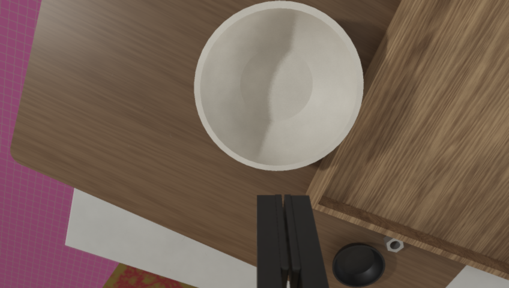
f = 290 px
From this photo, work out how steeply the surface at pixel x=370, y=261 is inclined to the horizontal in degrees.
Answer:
1
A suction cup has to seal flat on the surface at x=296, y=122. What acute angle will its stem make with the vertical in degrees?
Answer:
40
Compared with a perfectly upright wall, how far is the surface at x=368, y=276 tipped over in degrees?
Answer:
28
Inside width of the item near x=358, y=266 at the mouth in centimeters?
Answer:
5
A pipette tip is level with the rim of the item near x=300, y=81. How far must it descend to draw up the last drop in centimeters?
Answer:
5
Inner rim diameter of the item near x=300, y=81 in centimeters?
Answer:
12
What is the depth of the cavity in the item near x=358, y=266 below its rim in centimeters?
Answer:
1
